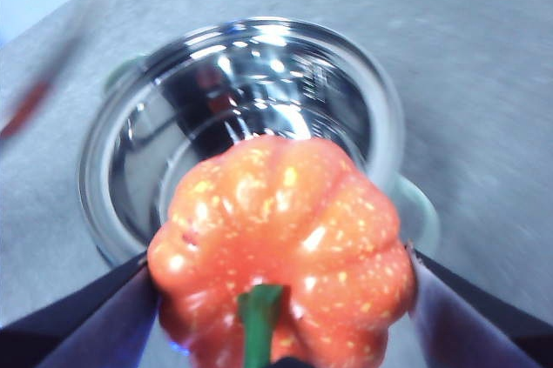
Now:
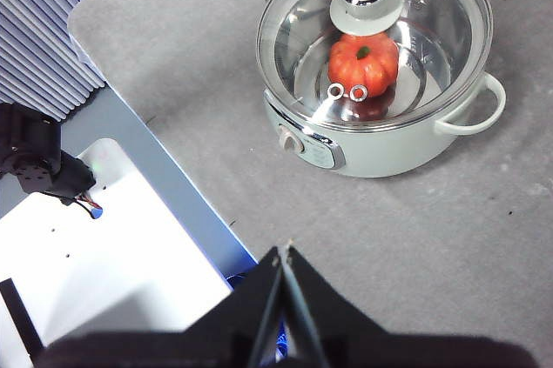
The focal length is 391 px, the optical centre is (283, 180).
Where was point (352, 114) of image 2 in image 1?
hidden
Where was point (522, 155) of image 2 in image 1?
[472, 270]
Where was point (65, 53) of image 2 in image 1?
out of view
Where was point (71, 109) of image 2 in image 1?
out of view
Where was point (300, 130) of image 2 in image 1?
hidden
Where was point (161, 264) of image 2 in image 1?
out of view
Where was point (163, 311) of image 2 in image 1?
out of view
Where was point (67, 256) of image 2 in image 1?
out of view
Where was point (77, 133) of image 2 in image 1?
out of view
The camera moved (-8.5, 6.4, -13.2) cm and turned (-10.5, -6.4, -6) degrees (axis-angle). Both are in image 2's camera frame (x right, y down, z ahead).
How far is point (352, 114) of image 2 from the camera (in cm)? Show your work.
In image 1: hidden, so can't triangulate
Depth ≈ 46.6 cm
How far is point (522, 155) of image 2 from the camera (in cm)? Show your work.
In image 1: (472, 270)
Lens distortion: small
Corrected for the turn = (472, 270) rotated by (10.5, 6.4, 6) degrees = (515, 222)
Shift in y = 222 - 155 = 67 px
Pixels from centre = 222 - 180 = 42 px
Depth = (focal length · move down - pixels from centre · move ahead) / shift = (391 · 6.4 - 42 · (-13.2)) / 67 = (2502.4 - (-554.4)) / 67 = 3056.8 / 67 = 45.6 cm
